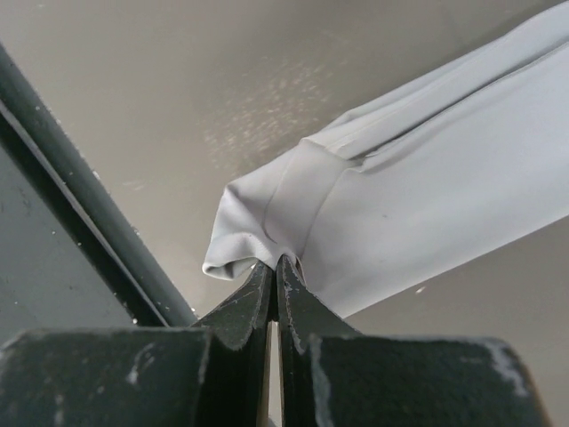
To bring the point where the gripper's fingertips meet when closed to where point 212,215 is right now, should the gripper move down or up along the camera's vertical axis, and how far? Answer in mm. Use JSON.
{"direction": "up", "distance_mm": 21}

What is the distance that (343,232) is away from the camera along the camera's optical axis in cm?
16.4

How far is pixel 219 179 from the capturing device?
0.177m

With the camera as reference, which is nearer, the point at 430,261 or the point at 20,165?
the point at 430,261

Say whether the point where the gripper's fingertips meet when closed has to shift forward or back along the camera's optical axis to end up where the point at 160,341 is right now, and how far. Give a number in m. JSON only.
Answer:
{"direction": "back", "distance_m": 0.116}

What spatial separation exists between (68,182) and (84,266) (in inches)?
2.07

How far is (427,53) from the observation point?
140 millimetres

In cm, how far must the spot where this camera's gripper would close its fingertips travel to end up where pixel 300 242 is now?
2.1

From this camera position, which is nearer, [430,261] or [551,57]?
[551,57]

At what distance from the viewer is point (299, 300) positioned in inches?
3.75

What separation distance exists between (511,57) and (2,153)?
0.259 metres

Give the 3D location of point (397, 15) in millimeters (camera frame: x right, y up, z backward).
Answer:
(45, 80, -138)

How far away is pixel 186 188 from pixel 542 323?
0.189 m

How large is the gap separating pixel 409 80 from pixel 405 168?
3.7cm

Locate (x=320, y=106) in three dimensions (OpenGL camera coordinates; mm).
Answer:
(16, 49, -156)

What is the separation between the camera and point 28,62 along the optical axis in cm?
17.8

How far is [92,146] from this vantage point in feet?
0.610

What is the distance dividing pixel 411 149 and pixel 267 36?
0.260 feet

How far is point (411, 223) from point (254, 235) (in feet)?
0.236

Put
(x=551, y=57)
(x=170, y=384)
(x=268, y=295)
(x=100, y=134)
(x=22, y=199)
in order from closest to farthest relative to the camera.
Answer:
1. (x=170, y=384)
2. (x=268, y=295)
3. (x=551, y=57)
4. (x=100, y=134)
5. (x=22, y=199)

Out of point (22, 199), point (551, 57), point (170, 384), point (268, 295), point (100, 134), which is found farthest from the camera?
point (22, 199)

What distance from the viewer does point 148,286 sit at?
0.223 m

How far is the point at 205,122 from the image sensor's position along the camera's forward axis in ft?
0.555

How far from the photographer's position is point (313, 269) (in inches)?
6.70

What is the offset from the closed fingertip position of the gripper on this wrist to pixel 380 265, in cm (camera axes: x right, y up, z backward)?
(5.0, -0.3, -1.9)

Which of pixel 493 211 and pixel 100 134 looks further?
pixel 100 134

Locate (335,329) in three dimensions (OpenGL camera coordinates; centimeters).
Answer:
(1.1, -2.4, -7.5)
